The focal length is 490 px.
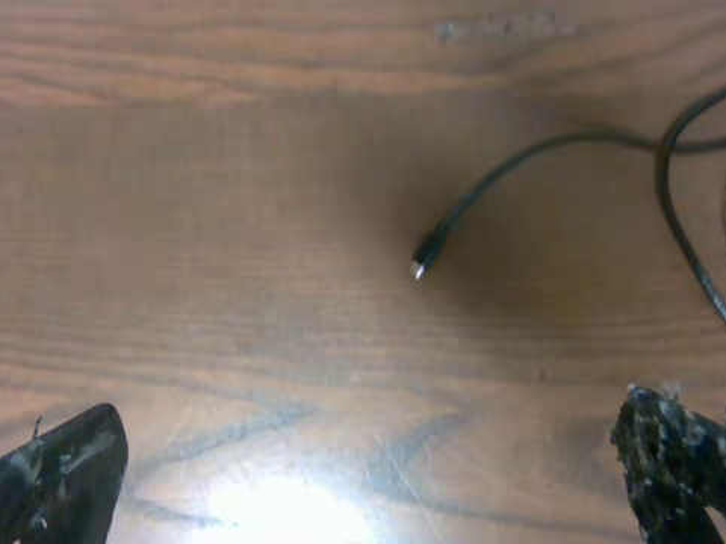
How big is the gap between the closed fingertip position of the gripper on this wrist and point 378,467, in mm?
170

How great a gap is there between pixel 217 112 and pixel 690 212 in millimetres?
275

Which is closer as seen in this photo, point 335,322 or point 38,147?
point 335,322

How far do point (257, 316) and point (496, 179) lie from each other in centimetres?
15.4

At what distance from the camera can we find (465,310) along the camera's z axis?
0.264 metres

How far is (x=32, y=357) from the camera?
27.2 cm

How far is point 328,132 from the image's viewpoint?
0.944ft

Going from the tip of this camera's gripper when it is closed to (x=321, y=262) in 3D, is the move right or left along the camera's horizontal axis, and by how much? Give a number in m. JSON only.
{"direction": "left", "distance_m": 0.022}

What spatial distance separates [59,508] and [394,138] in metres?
0.247

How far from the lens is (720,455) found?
7.2cm

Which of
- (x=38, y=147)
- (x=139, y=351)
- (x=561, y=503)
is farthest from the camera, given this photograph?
(x=38, y=147)

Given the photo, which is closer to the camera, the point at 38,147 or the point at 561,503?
the point at 561,503

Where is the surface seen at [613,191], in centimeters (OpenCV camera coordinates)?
(13.9, -4.5, 27.2)

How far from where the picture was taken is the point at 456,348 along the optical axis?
0.855 feet

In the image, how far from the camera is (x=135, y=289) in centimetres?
27.6

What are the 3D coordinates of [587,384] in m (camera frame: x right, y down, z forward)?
(0.116, 0.058, 0.253)

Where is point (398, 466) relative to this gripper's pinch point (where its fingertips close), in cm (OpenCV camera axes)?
(2.0, 6.5, 15.6)

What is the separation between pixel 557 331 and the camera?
0.851 ft

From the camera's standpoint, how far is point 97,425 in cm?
8.4

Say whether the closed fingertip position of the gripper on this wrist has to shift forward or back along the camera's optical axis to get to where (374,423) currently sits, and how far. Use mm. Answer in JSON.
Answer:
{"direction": "forward", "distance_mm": 161}

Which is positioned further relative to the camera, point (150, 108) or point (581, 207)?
point (150, 108)

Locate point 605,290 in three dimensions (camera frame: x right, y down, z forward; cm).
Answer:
(12.9, 1.0, 26.2)

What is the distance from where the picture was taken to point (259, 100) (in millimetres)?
294

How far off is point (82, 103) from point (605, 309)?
33.0 cm

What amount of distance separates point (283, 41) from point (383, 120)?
0.082 metres

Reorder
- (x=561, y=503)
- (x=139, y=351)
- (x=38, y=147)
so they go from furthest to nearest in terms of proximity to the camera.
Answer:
(x=38, y=147), (x=139, y=351), (x=561, y=503)

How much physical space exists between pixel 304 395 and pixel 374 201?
0.113 metres
